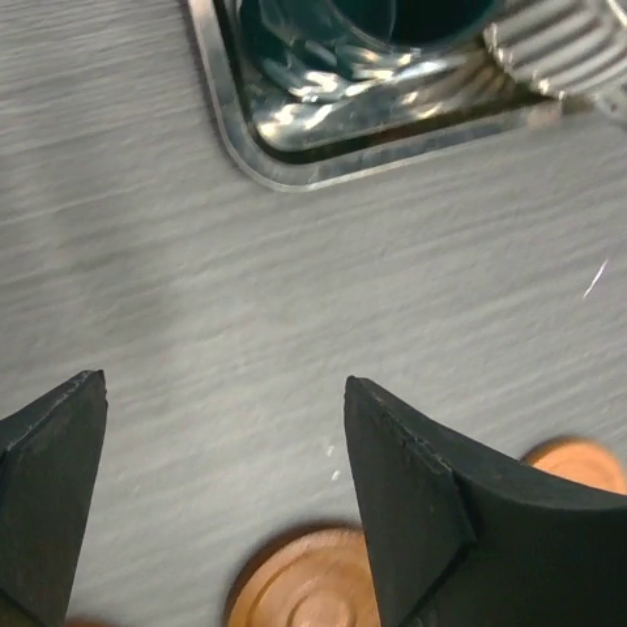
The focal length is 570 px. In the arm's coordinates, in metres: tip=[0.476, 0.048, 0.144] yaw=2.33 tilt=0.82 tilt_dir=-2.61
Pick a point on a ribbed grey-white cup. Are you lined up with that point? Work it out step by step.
Ribbed grey-white cup: pixel (576, 46)
Where the gripper would land, going straight down: (167, 335)
Offset right in the image ≈ 0.166 m
Offset up in the image ≈ 0.124 m
Image right, in the arm's axes = (cos(yaw), sin(yaw)) = (cos(2.33), sin(2.33)) = (-0.688, 0.725)
Image up, in the arm's axes = (-sin(yaw), cos(yaw)) = (-0.725, -0.688)
Move = offset right · image right + offset up · image up = 0.166 · (-0.688, 0.725) + 0.124 · (-0.725, -0.688) = (-0.204, 0.035) m
New position = tip + move = (0.476, 0.048) + (-0.204, 0.035) = (0.272, 0.083) m
Length of the move = √((-0.204)² + 0.035²) = 0.207 m
Lined up (within 0.02 m)? 0.207 ≥ 0.02, so no
